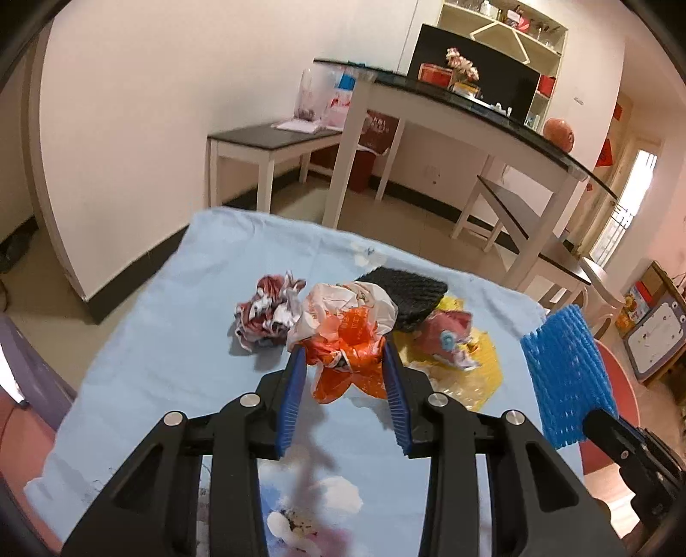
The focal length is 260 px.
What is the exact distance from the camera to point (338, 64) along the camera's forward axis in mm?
403

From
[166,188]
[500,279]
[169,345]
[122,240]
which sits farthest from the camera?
[500,279]

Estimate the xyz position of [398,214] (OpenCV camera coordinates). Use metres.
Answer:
(0.347, -0.435, 1.638)

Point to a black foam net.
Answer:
[407,296]

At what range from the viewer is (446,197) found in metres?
1.740

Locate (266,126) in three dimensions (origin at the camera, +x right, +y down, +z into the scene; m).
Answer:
(-0.355, -0.718, 1.022)

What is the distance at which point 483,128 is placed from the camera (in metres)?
0.491

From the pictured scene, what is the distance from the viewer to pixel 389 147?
152.4 centimetres

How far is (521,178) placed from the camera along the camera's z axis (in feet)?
4.676

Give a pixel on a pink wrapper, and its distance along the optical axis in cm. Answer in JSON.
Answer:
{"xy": [450, 339], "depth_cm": 19.1}

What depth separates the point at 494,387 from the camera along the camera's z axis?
0.219m

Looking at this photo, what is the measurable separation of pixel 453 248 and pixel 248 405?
159.8 cm

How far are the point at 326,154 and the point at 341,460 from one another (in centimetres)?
178.3

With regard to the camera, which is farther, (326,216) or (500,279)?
(500,279)

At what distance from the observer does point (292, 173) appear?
160.8cm

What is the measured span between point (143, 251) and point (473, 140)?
1.081 metres

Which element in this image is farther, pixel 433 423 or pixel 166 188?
pixel 166 188

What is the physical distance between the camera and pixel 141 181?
1.991 feet

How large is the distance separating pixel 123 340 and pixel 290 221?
25.1 cm

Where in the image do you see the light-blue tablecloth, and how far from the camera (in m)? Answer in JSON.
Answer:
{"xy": [172, 343], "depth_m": 0.190}
